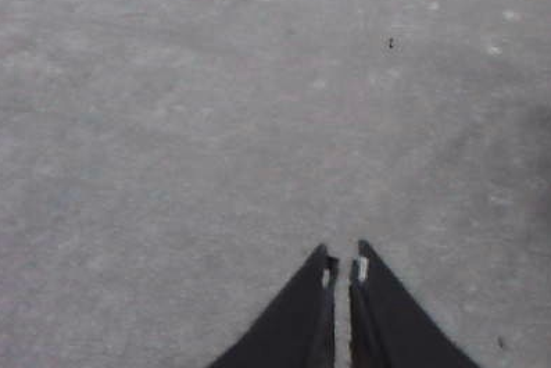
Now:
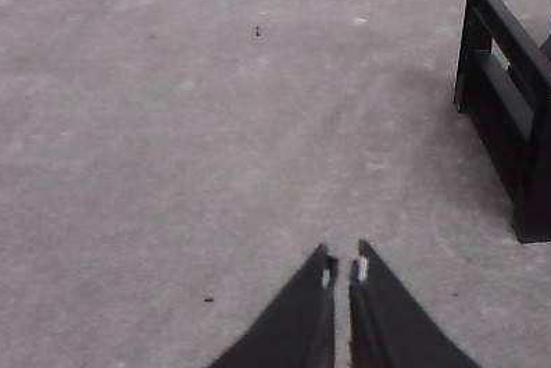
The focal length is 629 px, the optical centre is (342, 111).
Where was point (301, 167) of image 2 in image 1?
[423, 186]
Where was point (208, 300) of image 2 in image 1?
hidden
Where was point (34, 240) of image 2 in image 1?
[167, 205]
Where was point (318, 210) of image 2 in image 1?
[437, 233]
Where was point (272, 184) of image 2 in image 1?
[393, 197]
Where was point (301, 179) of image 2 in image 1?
[422, 199]
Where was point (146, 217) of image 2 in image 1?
[271, 204]
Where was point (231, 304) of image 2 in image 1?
hidden
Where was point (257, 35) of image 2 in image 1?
[390, 47]
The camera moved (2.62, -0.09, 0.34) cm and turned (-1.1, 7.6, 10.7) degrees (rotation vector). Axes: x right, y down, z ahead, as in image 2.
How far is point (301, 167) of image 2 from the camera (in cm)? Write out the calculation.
Match in image 1: (423, 186)
Lens distortion: small
Corrected for the turn = (423, 186) rotated by (1.1, -7.6, -10.7) degrees = (351, 165)
Shift in x = 351 - 301 = 50 px
Pixels from centre = 351 - 342 = 9 px
Depth = (focal length × move right - pixels from centre × move ahead) / shift = (629 × 2.62 - 9 × 0.34) / 50 = (1647.98 - 3.06) / 50 = 1644.92 / 50 = 32.9 cm
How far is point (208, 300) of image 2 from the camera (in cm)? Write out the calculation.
Match in image 1: hidden, so can't triangulate
Depth by eye ≈ 26.2 cm
